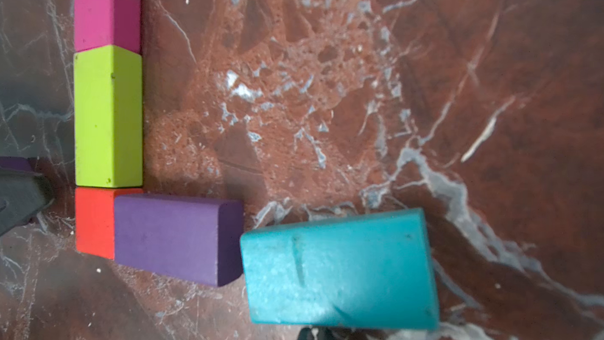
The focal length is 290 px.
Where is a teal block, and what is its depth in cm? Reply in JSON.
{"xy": [335, 272], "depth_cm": 8.5}
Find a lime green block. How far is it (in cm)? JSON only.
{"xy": [106, 66], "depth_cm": 12.8}
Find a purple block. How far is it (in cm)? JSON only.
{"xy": [176, 234], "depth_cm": 11.2}
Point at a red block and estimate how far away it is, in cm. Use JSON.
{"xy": [94, 199], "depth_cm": 13.3}
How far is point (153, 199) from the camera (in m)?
0.12
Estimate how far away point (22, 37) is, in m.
0.19
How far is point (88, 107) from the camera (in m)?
0.13
